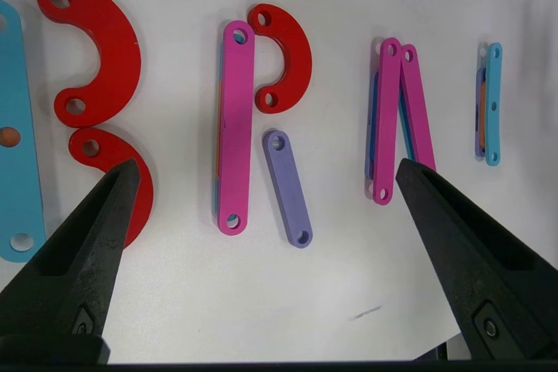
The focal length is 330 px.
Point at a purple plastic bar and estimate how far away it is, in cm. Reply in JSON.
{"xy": [279, 153], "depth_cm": 22.5}
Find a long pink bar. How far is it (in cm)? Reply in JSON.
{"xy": [389, 60], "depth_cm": 25.7}
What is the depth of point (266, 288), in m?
0.240
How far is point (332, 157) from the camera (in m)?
0.256
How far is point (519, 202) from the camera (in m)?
0.389
